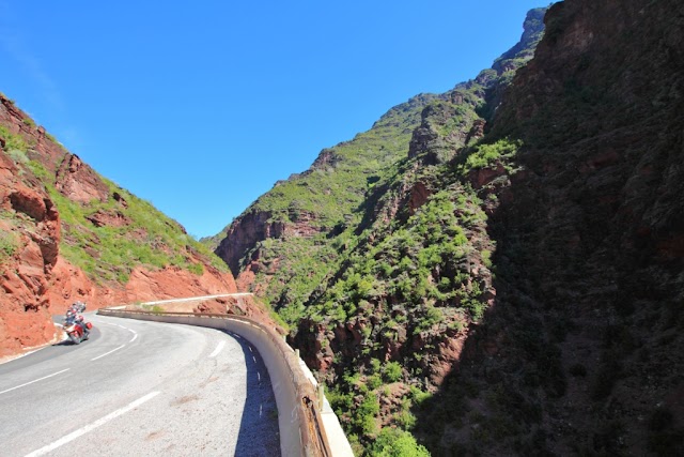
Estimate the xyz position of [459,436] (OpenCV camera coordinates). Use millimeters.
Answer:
(5931, 10508, 17984)

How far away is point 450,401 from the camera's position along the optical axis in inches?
773

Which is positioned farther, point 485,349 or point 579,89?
point 579,89

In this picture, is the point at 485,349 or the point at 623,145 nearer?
the point at 485,349

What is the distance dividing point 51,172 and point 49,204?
35.6 m

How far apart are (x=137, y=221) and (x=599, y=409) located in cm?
5556

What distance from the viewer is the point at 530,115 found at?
3812cm

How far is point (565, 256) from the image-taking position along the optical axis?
2522 cm

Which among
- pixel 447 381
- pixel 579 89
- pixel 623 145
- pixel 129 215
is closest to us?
pixel 447 381

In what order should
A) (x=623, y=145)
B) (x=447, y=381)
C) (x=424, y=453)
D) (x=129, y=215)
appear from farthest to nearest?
(x=129, y=215), (x=623, y=145), (x=447, y=381), (x=424, y=453)

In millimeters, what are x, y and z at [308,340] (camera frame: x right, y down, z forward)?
(-2602, 8672, 27422)

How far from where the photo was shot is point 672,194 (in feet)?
63.4

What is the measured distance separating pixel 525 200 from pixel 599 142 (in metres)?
6.75

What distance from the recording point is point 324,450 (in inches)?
129

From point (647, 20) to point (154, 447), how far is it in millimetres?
45606

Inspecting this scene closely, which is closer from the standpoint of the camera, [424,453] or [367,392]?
[424,453]

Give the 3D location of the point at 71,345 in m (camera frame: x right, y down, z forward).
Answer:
(-11.84, 5.09, 15.51)

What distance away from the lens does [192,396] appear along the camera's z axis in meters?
7.12

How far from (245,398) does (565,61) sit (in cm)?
4751

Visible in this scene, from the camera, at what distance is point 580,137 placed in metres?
30.3

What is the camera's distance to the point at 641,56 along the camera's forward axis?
100 ft

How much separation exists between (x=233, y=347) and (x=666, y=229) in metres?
22.7

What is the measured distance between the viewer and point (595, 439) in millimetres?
15430
